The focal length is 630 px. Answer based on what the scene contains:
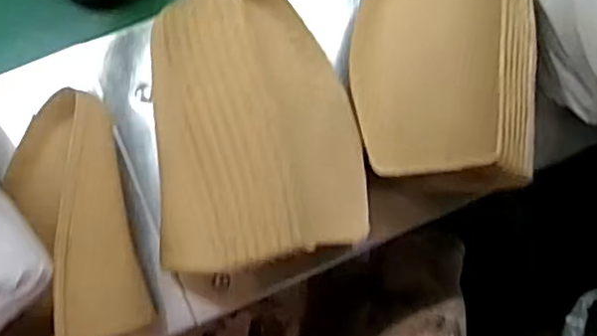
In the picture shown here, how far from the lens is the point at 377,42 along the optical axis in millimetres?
477

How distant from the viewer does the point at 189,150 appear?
0.399 m

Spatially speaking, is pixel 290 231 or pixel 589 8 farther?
pixel 589 8

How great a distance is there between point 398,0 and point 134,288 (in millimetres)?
281

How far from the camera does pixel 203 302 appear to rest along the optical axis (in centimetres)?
48.0

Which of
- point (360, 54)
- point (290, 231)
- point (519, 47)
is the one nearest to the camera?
point (290, 231)

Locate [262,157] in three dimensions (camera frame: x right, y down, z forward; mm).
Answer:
(-23, -7, 380)

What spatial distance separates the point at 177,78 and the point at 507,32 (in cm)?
22.3

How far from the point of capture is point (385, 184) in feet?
1.648

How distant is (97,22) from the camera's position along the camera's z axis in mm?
512

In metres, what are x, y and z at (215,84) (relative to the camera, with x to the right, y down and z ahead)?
(-0.052, -0.052, 0.388)

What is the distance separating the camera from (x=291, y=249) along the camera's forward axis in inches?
14.94

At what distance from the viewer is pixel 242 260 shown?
391mm

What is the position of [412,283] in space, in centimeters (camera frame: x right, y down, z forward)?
(12.3, 12.6, 71.9)

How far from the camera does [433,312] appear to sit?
2.348 ft

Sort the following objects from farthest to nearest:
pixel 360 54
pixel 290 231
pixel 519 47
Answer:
pixel 360 54 → pixel 519 47 → pixel 290 231

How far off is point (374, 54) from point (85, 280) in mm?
260

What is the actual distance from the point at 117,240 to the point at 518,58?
0.977ft

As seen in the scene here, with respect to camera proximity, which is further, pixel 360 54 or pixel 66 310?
pixel 360 54

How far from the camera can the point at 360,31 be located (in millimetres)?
485

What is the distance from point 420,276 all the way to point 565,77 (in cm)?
30.4

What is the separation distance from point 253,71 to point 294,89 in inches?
3.65
